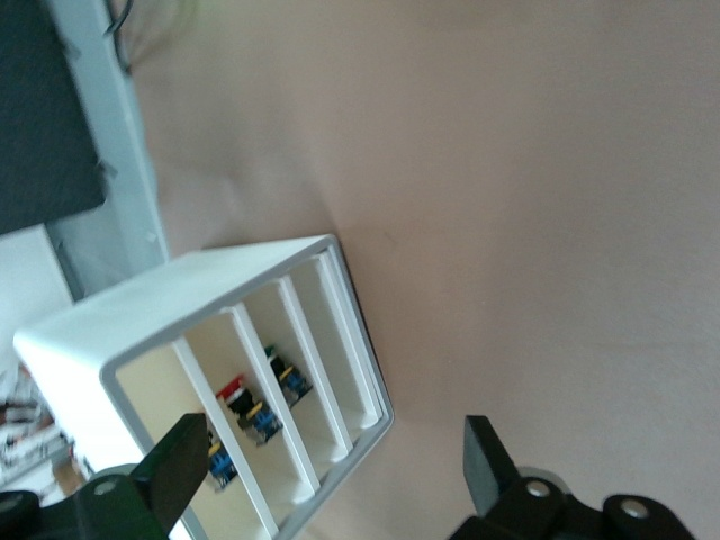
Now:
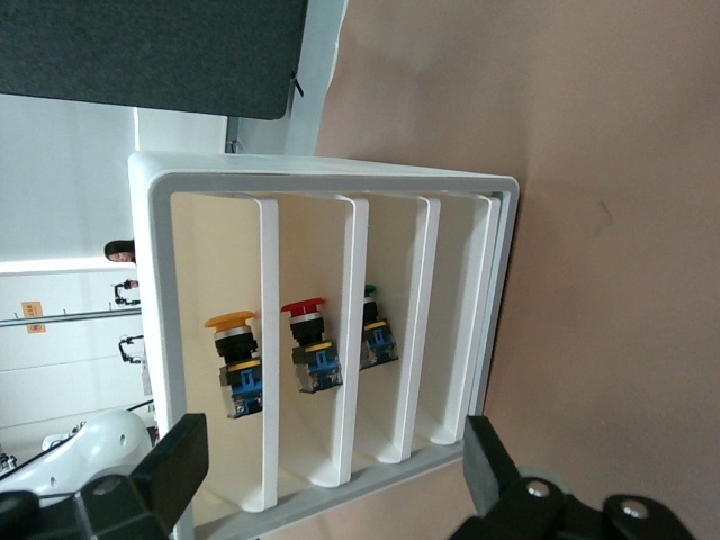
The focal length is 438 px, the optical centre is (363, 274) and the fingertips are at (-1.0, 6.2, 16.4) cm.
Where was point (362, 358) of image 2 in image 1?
[288, 400]
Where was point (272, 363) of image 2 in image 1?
[229, 438]
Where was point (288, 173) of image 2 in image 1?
[183, 317]
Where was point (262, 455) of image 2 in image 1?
[252, 503]
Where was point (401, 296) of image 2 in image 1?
[292, 343]
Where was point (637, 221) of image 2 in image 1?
[409, 238]
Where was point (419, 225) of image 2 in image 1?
[282, 297]
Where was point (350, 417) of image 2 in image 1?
[299, 444]
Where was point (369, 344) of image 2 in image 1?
[288, 387]
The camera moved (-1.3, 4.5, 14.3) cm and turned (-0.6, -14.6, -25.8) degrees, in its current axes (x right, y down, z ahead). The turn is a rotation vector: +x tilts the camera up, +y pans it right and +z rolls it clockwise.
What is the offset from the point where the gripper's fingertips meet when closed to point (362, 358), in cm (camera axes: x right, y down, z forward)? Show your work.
In image 1: (288, 400)
Lens distortion: small
Corrected for the turn = (288, 400) rotated by (0.6, 14.6, 25.8) degrees = (352, 372)
Shift in y = 372 - 358 = 14 px
Pixels from centre = 372 - 274 = 98 px
Depth = (focal length * move down - pixels from centre * move ahead) / shift = (438 * 4.5 - 98 * 14.3) / 14 = (1971 - 1401.4) / 14 = 569.6 / 14 = 40.7 cm
Right of the camera = (x - centre x) * depth / focal length = (362 - 363) * 40.7 / 438 = -0.1 cm
Down from the camera = (y - centre y) * depth / focal length = (358 - 274) * 40.7 / 438 = 7.8 cm
From the fingertips = (right, down, depth) - fingertips = (-0.1, 7.8, 40.7) - (-1.0, 6.2, 16.4) = (0.9, 1.6, 24.3) cm
Between the fingers? no
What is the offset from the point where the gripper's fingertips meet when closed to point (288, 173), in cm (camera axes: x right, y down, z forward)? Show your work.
In image 1: (183, 317)
Lens distortion: small
Corrected for the turn = (183, 317) rotated by (0.6, 14.6, 25.8) degrees = (300, 256)
Shift in y = 256 - 173 = 83 px
Pixels from centre = 256 - 274 = -18 px
Depth = (focal length * move down - pixels from centre * move ahead) / shift = (438 * 4.5 - (-18) * 14.3) / 83 = (1971 - (-257.4)) / 83 = 2228.4 / 83 = 26.8 cm
Right of the camera = (x - centre x) * depth / focal length = (288 - 363) * 26.8 / 438 = -4.6 cm
Down from the camera = (y - centre y) * depth / focal length = (173 - 274) * 26.8 / 438 = -6.2 cm
From the fingertips = (right, down, depth) - fingertips = (-4.6, -6.2, 26.8) - (-1.0, 6.2, 16.4) = (-3.6, -12.4, 10.4) cm
Between the fingers? no
